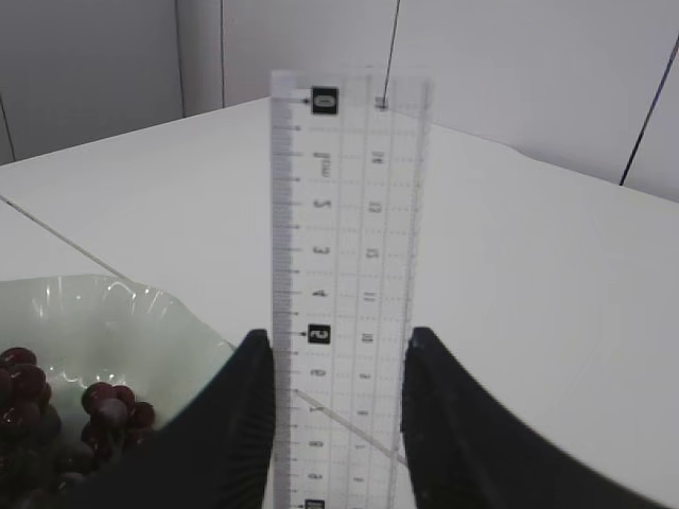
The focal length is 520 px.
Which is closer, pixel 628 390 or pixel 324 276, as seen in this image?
pixel 324 276

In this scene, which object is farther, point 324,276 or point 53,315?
point 53,315

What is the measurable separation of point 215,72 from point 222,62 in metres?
0.04

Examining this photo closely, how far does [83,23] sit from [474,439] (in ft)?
3.69

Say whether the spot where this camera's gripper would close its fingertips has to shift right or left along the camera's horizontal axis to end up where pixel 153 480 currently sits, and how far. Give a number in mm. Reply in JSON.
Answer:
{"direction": "left", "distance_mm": 22}

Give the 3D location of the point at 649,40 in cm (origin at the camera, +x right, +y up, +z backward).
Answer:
(40.9, 25.7, -69.8)

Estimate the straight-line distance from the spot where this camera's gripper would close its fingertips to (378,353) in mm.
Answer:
10

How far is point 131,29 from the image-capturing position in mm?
1075

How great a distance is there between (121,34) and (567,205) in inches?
35.87

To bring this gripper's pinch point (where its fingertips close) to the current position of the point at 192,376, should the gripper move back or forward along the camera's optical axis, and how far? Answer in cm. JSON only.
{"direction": "forward", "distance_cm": 19.6}

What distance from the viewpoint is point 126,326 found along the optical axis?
1.140ft

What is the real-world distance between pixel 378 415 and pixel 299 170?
63mm

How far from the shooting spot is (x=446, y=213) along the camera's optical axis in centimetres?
61.2

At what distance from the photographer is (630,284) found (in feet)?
1.69

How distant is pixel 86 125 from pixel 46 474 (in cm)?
96.1

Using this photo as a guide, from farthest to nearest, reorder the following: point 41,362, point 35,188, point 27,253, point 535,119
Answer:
point 535,119, point 35,188, point 27,253, point 41,362

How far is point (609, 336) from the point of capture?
0.44 meters

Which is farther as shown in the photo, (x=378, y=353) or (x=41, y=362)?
(x=41, y=362)

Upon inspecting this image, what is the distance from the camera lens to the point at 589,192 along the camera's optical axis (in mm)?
706

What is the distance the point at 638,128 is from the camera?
74.4 cm

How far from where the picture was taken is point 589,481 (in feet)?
0.21

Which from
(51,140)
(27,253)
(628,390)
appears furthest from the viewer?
(51,140)

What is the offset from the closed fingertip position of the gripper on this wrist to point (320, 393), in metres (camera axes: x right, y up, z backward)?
(-0.004, -0.013, -0.004)

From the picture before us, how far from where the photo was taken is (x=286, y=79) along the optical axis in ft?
0.34

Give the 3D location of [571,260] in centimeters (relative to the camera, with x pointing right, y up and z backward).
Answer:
(23.9, -2.7, -54.6)

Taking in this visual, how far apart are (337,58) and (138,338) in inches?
29.81

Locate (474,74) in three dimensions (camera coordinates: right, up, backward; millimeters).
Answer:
(214, 257, -844)
